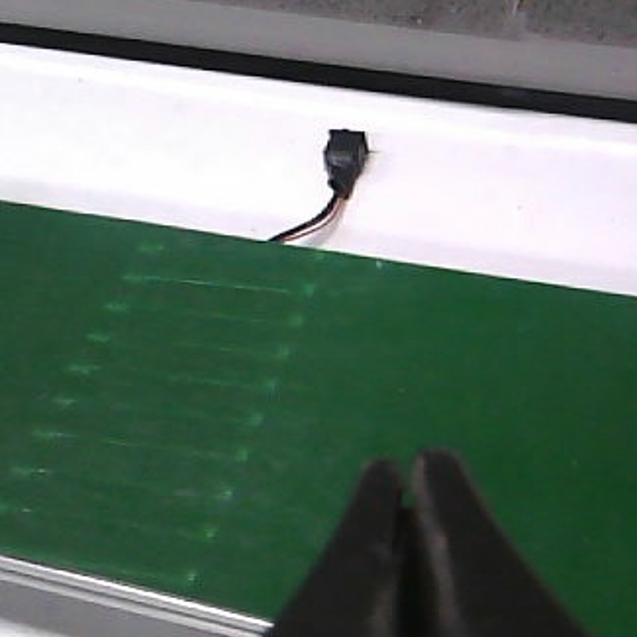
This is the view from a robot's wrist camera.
the small black connector at pixel (349,146) from gripper fingertips = 0.40 meters
